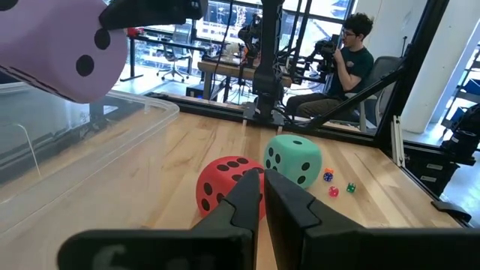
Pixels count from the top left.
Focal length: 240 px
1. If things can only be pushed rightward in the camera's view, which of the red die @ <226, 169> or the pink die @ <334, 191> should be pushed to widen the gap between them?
the pink die
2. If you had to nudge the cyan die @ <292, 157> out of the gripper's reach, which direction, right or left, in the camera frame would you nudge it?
right
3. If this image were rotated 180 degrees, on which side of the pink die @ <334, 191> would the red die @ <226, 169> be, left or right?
right
